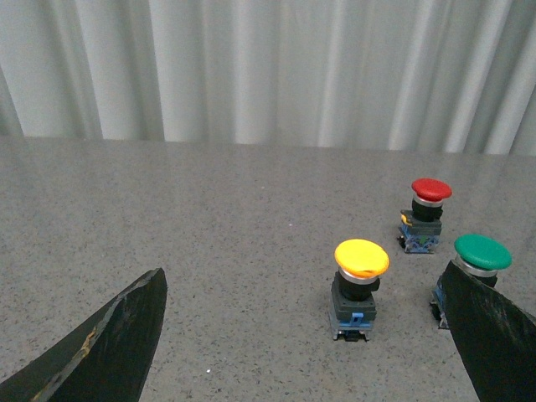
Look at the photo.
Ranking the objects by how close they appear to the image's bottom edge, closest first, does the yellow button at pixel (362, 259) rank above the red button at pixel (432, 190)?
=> Yes.
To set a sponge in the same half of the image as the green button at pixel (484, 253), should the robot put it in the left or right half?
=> Right.
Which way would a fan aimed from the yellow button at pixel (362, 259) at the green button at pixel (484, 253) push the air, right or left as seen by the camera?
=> Right.
